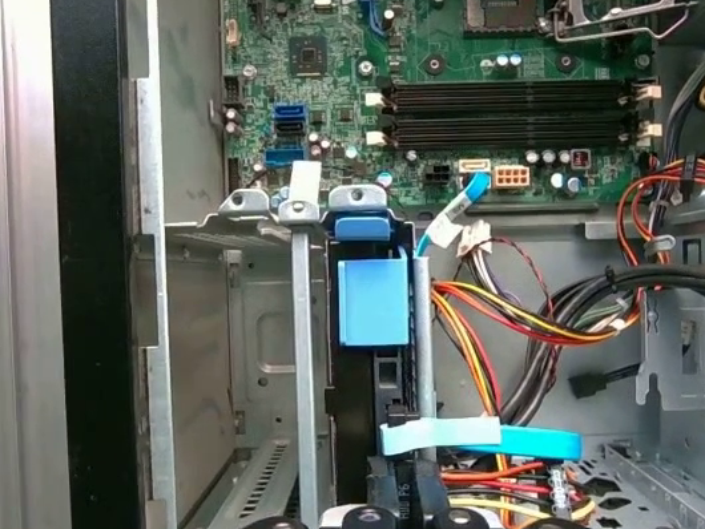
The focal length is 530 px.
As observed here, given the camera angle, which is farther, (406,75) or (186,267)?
(406,75)

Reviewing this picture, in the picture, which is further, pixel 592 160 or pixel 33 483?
pixel 33 483

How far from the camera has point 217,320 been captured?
0.959 ft

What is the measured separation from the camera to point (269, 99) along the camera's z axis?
30.3cm

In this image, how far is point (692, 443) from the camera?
0.880ft

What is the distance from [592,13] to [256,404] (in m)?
0.30

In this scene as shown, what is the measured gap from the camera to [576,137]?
11.46 inches

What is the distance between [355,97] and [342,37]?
0.04 m

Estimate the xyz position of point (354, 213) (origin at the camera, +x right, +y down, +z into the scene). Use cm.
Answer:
(0.1, -1.5, 15.9)

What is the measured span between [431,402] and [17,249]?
0.939 ft

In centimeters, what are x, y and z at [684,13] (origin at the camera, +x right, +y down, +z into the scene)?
(17.6, -13.3, 27.3)

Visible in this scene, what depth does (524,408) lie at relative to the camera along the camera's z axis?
0.795 feet

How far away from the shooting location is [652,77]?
0.28 metres

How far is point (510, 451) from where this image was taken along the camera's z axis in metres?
0.15

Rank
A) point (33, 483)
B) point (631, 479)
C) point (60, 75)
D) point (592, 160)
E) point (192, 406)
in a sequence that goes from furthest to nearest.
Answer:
point (33, 483), point (592, 160), point (631, 479), point (192, 406), point (60, 75)

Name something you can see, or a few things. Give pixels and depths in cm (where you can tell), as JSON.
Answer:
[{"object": "disk", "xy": [374, 301], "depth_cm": 15.9}, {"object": "light-blue cable", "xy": [480, 440]}]

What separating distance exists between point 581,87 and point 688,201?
8.6cm

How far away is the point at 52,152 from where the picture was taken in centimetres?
32.8
